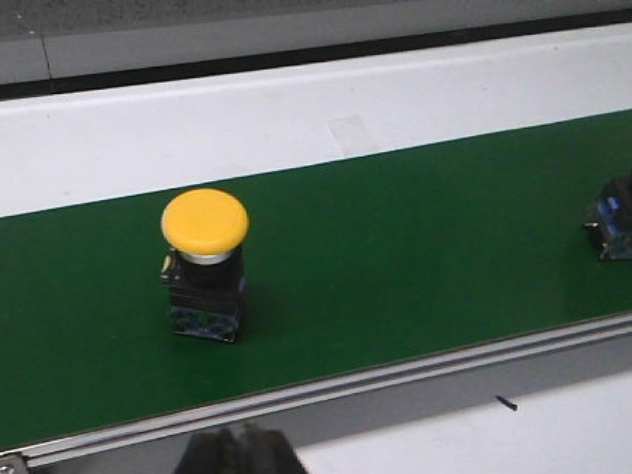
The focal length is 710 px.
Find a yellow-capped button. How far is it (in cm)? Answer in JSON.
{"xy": [203, 223], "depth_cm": 30.6}
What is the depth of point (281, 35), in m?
0.601
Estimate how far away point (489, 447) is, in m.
0.407
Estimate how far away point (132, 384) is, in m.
0.345
